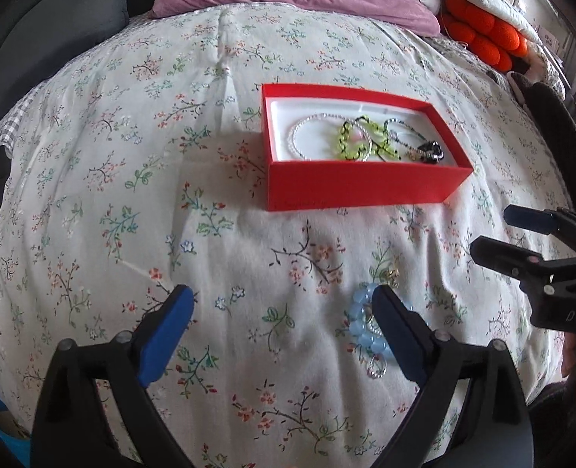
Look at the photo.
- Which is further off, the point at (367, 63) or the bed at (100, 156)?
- I'd go with the point at (367, 63).
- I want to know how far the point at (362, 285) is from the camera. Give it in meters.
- It's 0.164 m away.
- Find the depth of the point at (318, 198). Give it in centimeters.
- It's 17.1 cm away.
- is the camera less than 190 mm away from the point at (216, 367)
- yes
